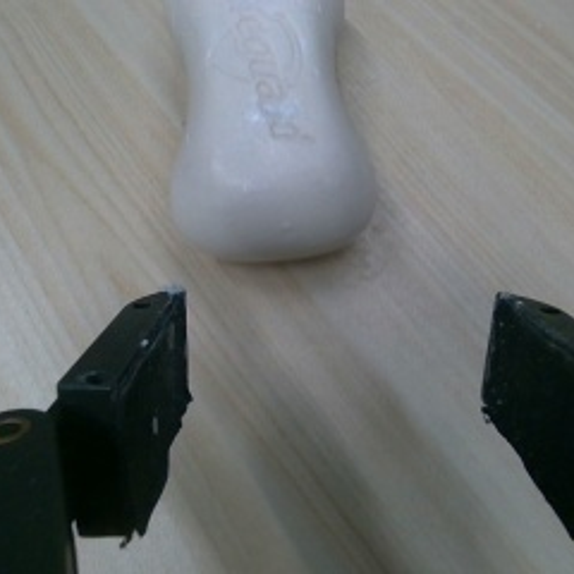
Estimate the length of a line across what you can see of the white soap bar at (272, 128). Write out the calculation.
Actual size ≈ 4.0 cm
Edges: (188, 131), (353, 127)
Size in the image = √((353 - 188)² + (131 - 127)²) = 165 px
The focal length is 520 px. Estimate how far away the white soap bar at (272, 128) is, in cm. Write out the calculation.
Distance from the camera = focal length × actual size / size in the image = 520 × 4.0 / 165 = 12.6 cm
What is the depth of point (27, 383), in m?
0.133
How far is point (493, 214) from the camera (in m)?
0.154
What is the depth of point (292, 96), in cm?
12.2
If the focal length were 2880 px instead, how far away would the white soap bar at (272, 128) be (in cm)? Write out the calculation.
Distance from the camera = focal length × actual size / size in the image = 2880 × 4.0 / 165 = 69.8 cm
